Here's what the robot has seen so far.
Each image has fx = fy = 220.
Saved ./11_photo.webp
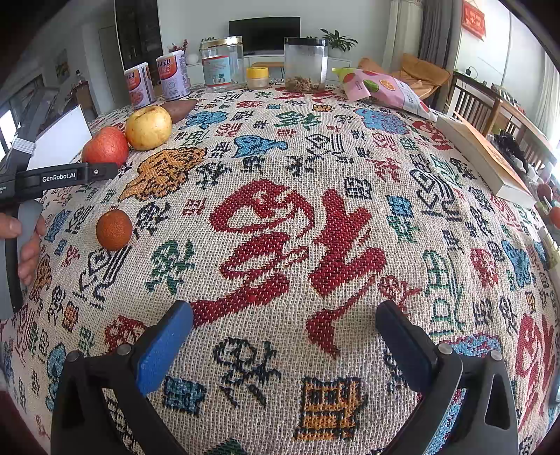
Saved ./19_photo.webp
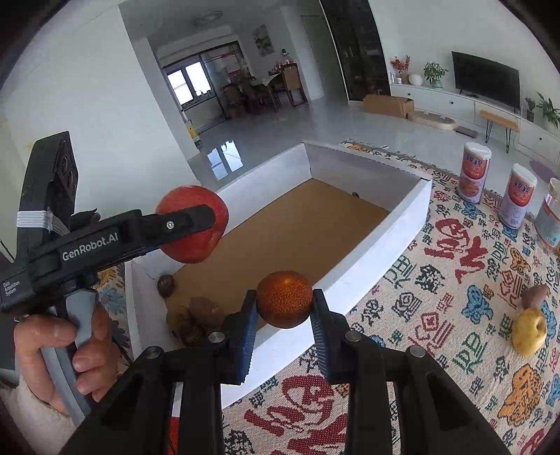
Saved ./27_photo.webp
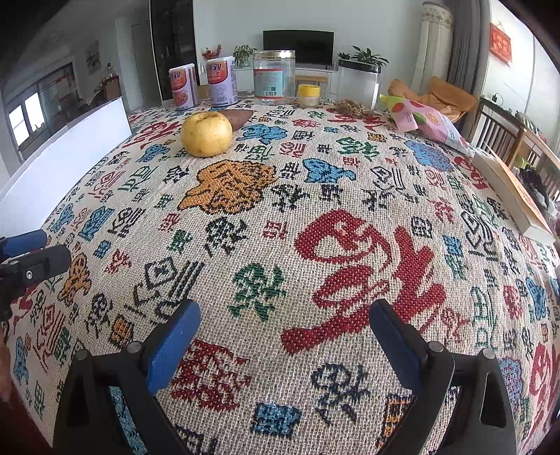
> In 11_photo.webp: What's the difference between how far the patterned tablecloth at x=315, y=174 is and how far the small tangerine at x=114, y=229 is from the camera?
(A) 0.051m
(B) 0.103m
A
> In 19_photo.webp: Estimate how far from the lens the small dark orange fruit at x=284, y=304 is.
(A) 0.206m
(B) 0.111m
B
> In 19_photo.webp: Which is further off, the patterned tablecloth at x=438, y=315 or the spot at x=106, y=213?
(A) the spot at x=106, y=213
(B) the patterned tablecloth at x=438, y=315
A
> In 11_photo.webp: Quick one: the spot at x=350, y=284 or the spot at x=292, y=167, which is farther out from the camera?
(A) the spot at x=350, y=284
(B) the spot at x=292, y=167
B
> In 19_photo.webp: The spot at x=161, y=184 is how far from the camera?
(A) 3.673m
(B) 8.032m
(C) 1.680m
C
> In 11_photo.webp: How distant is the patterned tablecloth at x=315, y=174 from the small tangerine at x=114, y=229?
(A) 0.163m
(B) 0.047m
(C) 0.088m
A
